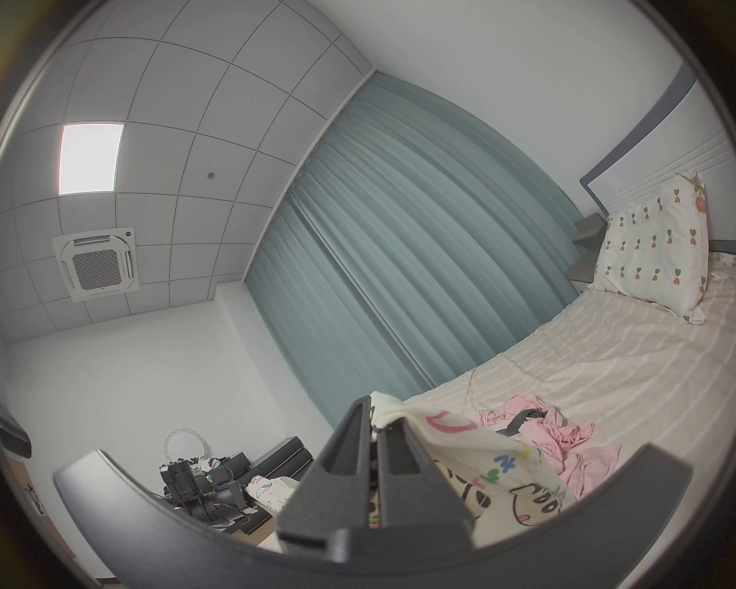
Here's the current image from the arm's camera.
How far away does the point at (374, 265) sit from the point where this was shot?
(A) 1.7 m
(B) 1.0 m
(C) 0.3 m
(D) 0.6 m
(A) 1.7 m
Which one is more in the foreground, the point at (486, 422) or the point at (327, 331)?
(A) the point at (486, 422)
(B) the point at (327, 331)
(A) the point at (486, 422)
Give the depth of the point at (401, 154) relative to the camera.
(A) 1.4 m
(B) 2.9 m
(A) 1.4 m
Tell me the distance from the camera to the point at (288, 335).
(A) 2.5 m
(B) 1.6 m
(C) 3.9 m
(A) 2.5 m
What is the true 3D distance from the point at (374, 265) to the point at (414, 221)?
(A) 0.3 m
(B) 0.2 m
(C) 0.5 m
(C) 0.5 m
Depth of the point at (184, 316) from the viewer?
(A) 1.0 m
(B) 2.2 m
(B) 2.2 m
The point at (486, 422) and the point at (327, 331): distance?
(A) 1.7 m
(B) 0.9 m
(A) 1.7 m
